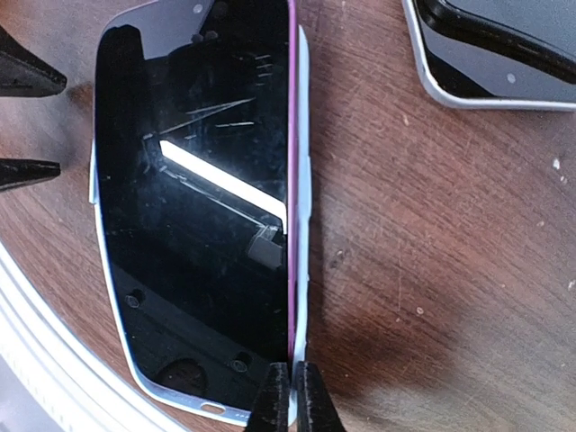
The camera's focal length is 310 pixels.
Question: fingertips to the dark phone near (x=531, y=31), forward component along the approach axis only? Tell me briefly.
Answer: Estimated 12 mm.

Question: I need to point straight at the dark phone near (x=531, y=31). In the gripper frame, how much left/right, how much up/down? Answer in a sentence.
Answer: The sideways and vertical offset from the gripper's axis to the dark phone near (x=531, y=31) is 68 mm right and 112 mm up.

